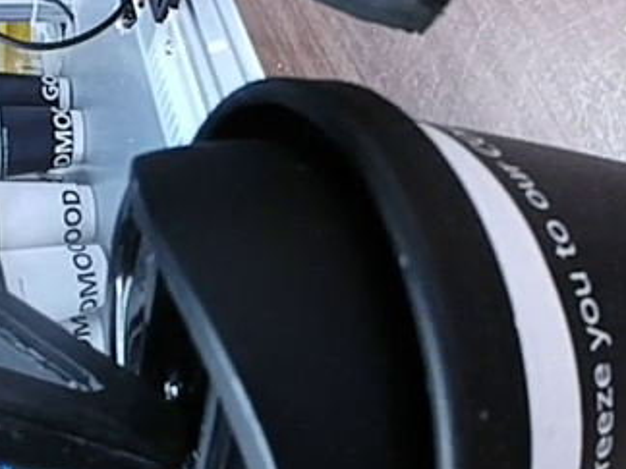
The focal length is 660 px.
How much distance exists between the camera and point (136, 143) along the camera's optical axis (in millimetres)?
507

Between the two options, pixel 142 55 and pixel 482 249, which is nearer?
pixel 482 249

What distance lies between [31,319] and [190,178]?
1.78 inches

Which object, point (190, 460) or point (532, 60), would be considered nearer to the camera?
point (190, 460)

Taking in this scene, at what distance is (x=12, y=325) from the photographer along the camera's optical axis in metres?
0.091

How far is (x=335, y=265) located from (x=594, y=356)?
1.14 inches

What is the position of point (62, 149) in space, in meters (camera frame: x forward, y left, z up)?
(0.665, 0.266, 0.095)

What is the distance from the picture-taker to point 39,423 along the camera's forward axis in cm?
6.8

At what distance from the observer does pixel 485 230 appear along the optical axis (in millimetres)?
61

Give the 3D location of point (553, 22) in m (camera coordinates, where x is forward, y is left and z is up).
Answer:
(0.174, -0.068, 0.062)

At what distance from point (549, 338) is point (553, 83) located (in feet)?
0.447

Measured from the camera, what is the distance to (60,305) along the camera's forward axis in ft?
1.905

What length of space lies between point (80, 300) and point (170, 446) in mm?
551

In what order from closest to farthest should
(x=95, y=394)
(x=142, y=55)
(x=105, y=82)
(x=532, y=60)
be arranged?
(x=95, y=394)
(x=532, y=60)
(x=142, y=55)
(x=105, y=82)

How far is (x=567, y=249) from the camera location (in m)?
0.067

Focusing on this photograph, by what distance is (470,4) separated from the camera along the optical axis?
7.93 inches

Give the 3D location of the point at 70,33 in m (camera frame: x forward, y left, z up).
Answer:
(0.713, 0.281, 0.241)

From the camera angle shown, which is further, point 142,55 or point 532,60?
point 142,55

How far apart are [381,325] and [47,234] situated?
60.8 centimetres

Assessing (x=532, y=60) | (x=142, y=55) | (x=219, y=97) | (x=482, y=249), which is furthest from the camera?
(x=142, y=55)

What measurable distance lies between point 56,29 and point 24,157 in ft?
0.638

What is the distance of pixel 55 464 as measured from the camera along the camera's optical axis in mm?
70

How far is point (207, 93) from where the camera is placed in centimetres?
38.1
